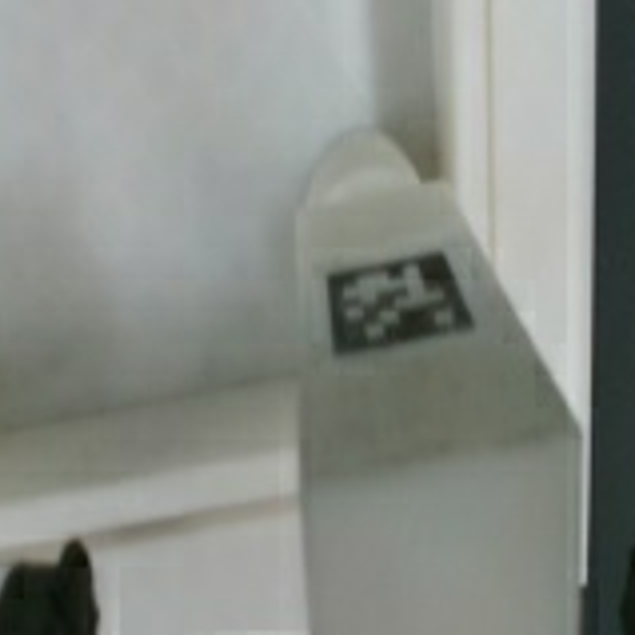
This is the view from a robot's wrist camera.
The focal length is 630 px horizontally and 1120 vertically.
Which is the more faraway one, pixel (x=269, y=217) or pixel (x=321, y=293)?
That's pixel (x=269, y=217).

Who is nearer to the camera, pixel (x=629, y=433) or pixel (x=565, y=473)?
Pixel (x=565, y=473).

In this picture, how far from the camera is pixel (x=193, y=129)? Measure in cm.
About 15.7 centimeters from the camera.

Is the gap between the camera and pixel (x=213, y=617) smaller than 10 centimeters?
No

40 centimeters: is pixel (x=133, y=85) farther than that from the camera?
No

